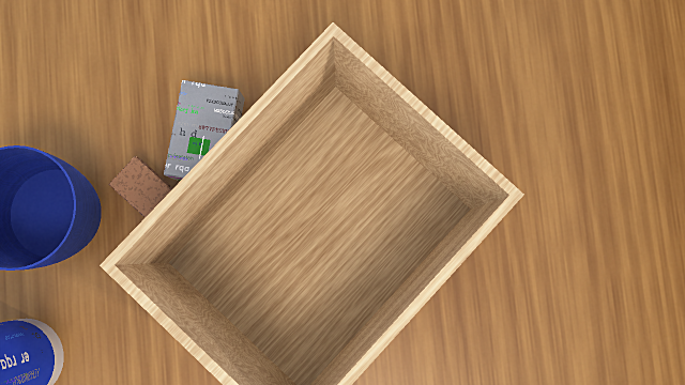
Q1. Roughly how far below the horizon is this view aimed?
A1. 84 deg.

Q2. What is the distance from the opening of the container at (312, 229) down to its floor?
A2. 0.11 m.

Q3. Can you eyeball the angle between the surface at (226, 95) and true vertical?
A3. 90 deg.

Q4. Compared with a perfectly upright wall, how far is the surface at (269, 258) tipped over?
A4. 90 deg.

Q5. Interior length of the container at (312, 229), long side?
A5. 0.17 m.

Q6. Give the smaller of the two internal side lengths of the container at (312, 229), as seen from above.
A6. 0.13 m.

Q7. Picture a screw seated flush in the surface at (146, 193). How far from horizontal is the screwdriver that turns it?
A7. 90 deg.

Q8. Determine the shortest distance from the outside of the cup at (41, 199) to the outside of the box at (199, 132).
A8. 0.05 m.

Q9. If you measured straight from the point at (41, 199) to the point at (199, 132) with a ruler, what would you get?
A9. 0.13 m.

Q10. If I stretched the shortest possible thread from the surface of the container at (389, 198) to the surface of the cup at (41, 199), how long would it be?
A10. 0.04 m.

